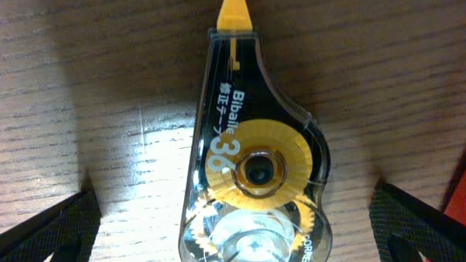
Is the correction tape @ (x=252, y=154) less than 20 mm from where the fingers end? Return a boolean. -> false
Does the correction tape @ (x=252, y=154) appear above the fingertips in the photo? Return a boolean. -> true
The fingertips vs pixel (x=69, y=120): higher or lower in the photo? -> lower
